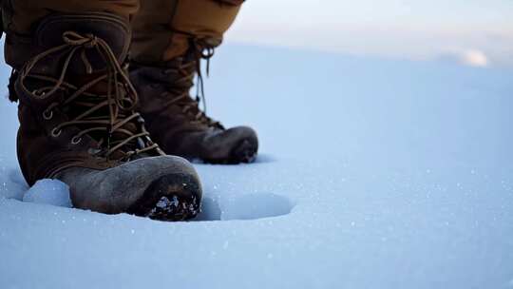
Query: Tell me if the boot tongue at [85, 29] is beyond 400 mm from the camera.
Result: Yes
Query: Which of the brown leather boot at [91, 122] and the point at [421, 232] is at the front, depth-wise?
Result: The point at [421, 232]
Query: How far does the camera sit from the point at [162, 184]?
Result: 988 mm
